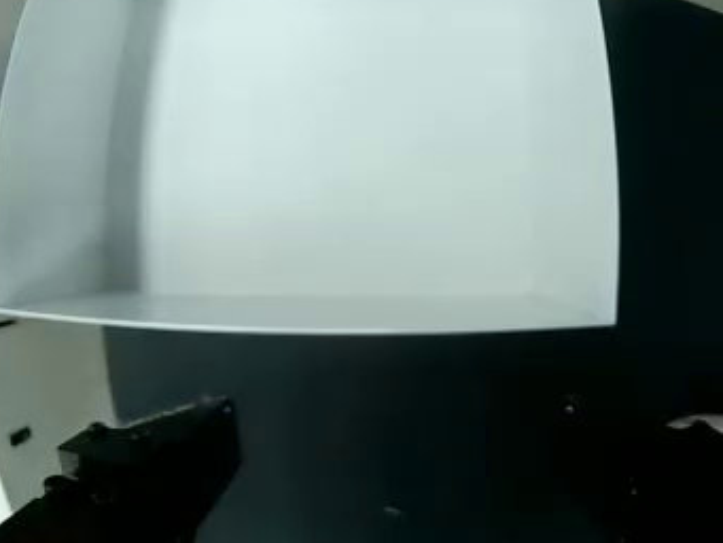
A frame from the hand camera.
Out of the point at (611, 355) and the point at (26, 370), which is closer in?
The point at (611, 355)
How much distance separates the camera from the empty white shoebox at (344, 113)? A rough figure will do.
34 cm
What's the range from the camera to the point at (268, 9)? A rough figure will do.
34 cm
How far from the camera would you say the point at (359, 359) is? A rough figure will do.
35 cm
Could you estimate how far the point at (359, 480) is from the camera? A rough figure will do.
35 cm
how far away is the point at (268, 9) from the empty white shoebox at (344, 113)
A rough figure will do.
12 cm
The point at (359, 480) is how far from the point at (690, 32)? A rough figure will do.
53 cm
